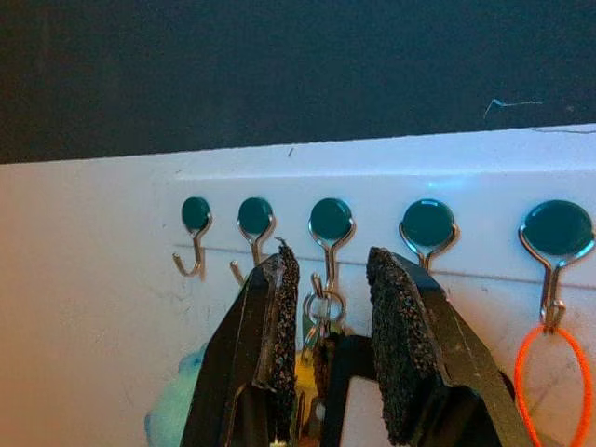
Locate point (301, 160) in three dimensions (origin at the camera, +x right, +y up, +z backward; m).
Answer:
(0.001, 0.027, -0.172)

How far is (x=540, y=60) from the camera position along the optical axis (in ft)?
0.406

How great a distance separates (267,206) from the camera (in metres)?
0.182

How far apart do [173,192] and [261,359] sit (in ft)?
0.549

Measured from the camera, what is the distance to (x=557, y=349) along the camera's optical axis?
12.3 centimetres

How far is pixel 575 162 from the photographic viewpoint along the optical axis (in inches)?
4.69

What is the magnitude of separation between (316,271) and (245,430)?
0.104 metres

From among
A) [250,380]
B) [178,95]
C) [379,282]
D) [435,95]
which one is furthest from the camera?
[178,95]

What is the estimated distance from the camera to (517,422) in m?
0.062

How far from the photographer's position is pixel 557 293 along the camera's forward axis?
12.3 cm

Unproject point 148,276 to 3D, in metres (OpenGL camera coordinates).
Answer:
(-0.096, -0.036, -0.241)

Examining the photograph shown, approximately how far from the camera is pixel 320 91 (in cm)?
16.4

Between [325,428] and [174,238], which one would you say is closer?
[325,428]

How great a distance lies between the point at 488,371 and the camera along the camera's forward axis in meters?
0.069

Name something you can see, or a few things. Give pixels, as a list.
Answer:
- key ring [321, 308]

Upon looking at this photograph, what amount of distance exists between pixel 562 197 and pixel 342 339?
94mm

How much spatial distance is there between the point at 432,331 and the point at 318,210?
0.096 meters

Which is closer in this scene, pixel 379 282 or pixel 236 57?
pixel 379 282
